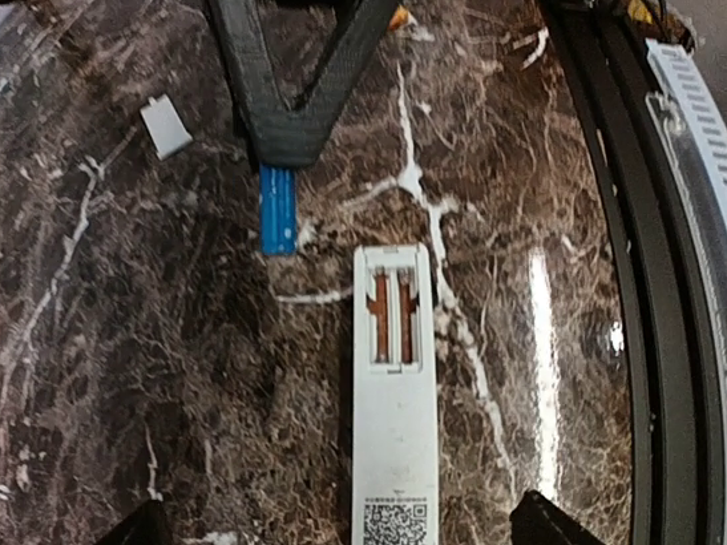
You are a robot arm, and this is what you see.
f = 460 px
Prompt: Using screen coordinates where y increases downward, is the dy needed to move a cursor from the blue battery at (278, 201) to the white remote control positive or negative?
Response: positive

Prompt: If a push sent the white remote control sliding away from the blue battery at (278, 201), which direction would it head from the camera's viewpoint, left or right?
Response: right

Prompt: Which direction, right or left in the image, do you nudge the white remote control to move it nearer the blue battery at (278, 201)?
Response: left

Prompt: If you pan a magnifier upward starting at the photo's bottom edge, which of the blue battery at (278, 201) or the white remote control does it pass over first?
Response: the white remote control

